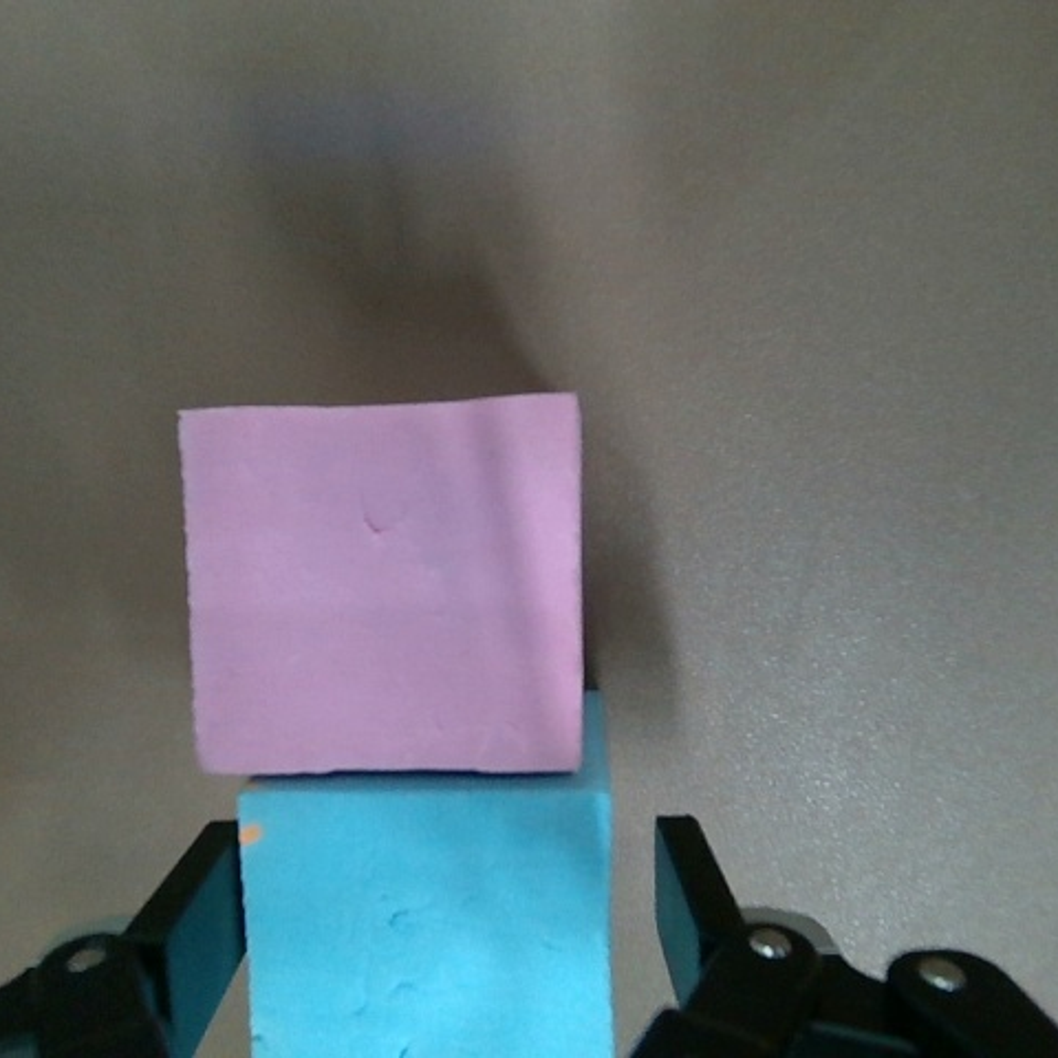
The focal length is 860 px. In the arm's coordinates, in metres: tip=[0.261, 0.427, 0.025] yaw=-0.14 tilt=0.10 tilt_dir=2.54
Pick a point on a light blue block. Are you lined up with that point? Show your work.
Light blue block: pixel (430, 929)
Going straight down, the gripper lands at: (453, 843)
Offset right in the image ~ 0.001 m
Offset up in the image ~ -0.001 m
Image right, in the arm's axes = (cos(yaw), sin(yaw)) = (cos(-0.14), sin(-0.14)) = (0.990, -0.140)
Image up, in the arm's axes = (-sin(yaw), cos(yaw)) = (0.140, 0.990)
Move = offset right * image right + offset up * image up = 0.001 * (0.990, -0.140) + (-0.001) * (0.140, 0.990) = (0.001, -0.001) m
Goal = tip + move = (0.261, 0.427) + (0.001, -0.001) = (0.262, 0.426) m
Distance to move = sqrt(0.001**2 + (-0.001)**2) = 0.001 m
Lined up (within 0.02 m)? 0.001 < 0.02, so yes
